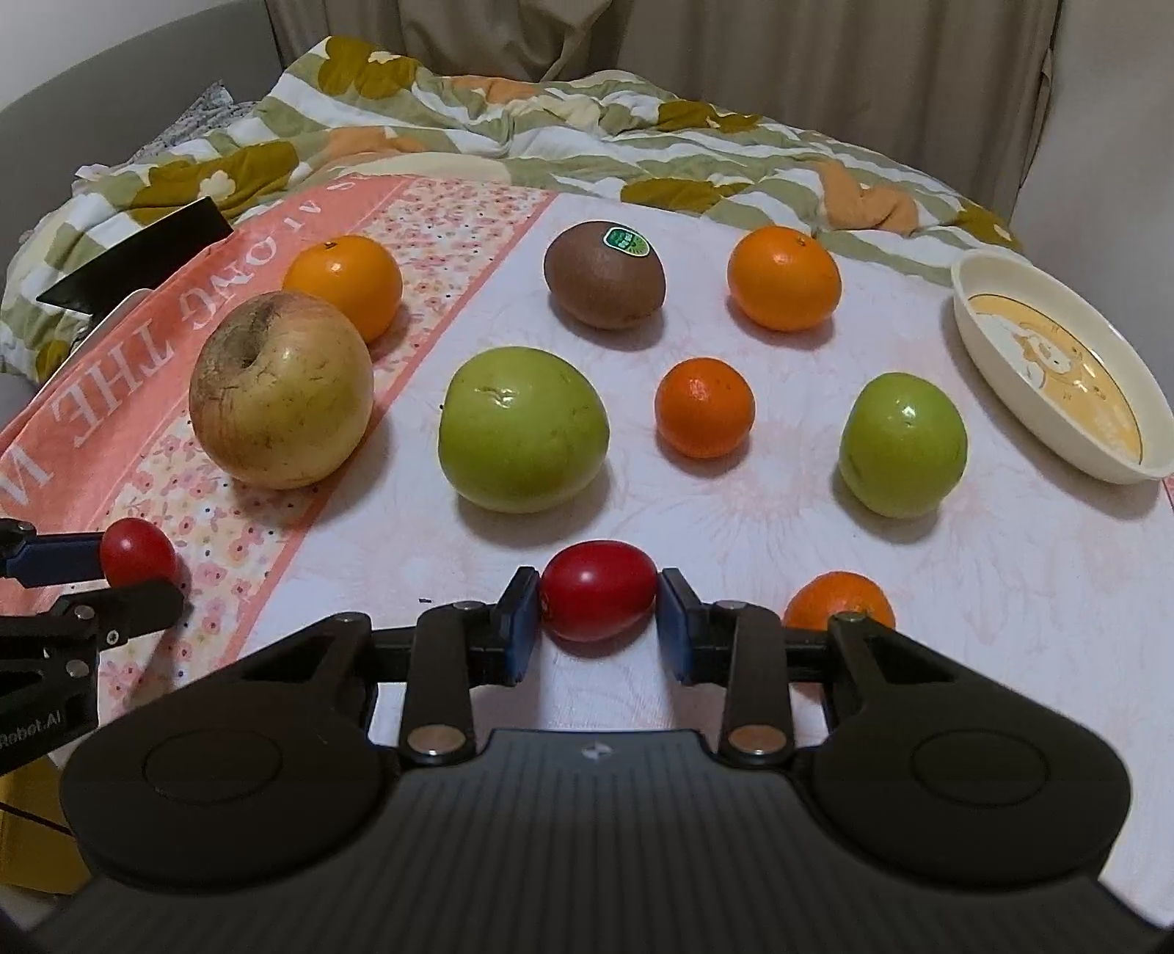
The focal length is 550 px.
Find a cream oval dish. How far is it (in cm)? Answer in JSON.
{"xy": [1004, 306], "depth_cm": 29.7}
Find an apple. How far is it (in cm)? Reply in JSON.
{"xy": [902, 445], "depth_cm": 16.7}
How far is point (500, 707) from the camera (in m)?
0.145
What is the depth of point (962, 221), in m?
0.825
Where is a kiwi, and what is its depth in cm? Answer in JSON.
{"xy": [605, 273], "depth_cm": 22.9}
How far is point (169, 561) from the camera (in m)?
0.147
